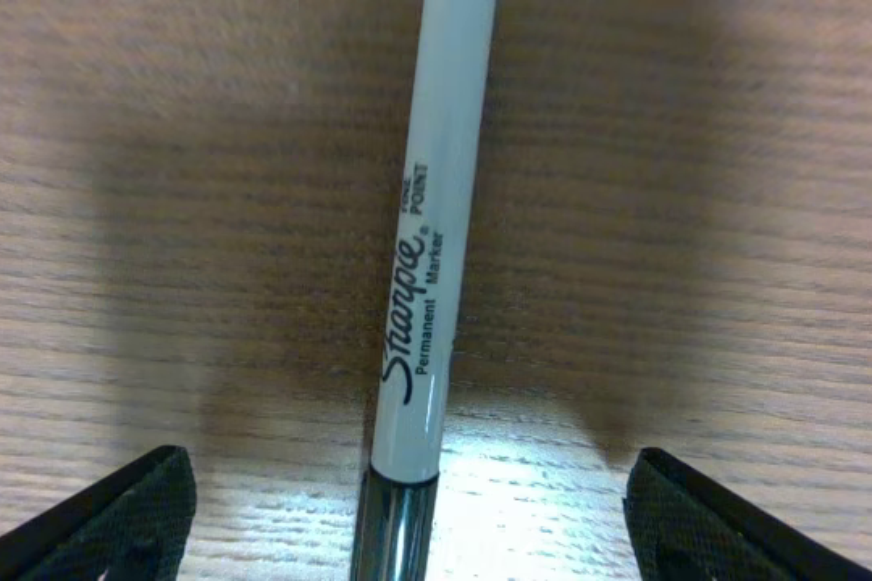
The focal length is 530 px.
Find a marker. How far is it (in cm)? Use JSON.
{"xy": [399, 483], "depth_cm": 9.1}
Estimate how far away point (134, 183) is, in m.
0.09
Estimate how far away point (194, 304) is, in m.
0.10
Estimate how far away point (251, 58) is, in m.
0.09
